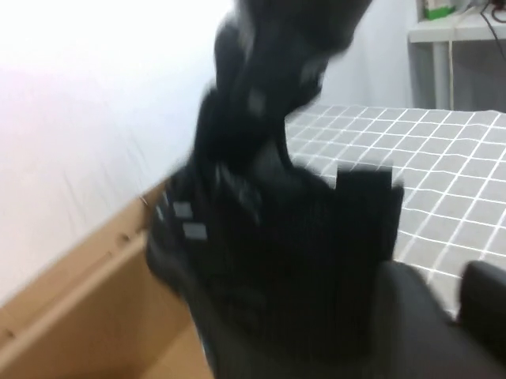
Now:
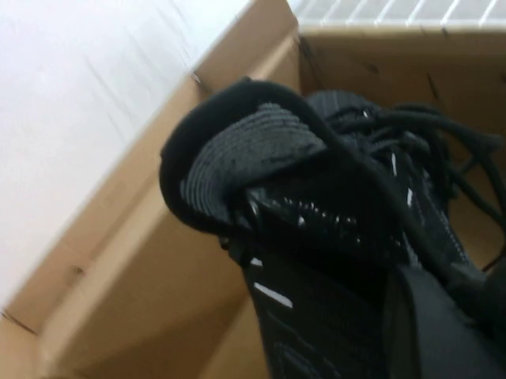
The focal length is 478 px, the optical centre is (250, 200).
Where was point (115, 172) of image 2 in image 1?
[61, 259]
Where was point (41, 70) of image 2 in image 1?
[29, 173]
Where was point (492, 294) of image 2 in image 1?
on the gripper
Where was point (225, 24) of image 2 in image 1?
[174, 167]
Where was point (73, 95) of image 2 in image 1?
[47, 195]
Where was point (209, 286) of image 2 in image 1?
[120, 349]
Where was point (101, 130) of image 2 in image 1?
[60, 225]
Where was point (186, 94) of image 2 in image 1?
[134, 210]
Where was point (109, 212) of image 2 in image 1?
[48, 291]
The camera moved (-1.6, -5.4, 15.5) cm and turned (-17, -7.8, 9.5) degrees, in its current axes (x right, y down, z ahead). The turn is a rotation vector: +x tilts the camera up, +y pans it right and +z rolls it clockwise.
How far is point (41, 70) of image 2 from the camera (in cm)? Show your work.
Same point in image 1: (29, 173)
Lens distortion: small
Without the rotation = (29, 173) rotated by (17, 7.8, -9.5) degrees = (82, 63)
Shift in x = 82 − 41 = 41 px
Pixels from centre = 82 − 250 = -168 px
Depth = (focal length × move right − pixels from centre × move ahead) ÷ shift = (478 × (-1.6) − (-168) × 15.5) ÷ 41 = (-764.8 − (-2604)) ÷ 41 = 1839.2 ÷ 41 = 44.9 cm
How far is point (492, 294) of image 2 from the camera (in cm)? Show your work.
Same point in image 1: it moves with the camera, so can't triangulate
Estimated depth ≈ 8.3 cm
